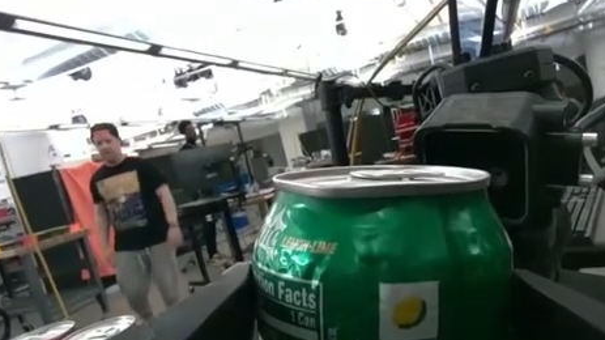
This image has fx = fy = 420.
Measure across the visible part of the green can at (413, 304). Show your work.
Real size: about 5.5 cm
Edge pixels: (258, 304), (507, 304)
Apparent size = 507 - 258 = 249 px
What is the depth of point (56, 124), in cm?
487.0
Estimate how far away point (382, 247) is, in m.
0.08
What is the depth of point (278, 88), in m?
5.51
